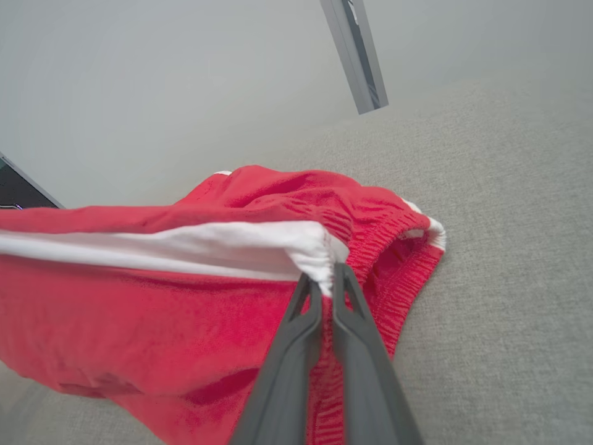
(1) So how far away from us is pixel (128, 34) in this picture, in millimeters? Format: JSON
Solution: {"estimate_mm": 658}
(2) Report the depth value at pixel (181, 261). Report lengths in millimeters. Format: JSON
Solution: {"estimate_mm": 134}
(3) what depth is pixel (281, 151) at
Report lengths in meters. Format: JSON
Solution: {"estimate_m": 0.388}
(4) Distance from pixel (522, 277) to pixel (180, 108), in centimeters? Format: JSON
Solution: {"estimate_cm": 77.1}
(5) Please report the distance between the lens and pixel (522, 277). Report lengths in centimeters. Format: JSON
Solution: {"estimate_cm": 13.6}
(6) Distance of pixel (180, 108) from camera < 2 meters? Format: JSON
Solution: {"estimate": true}
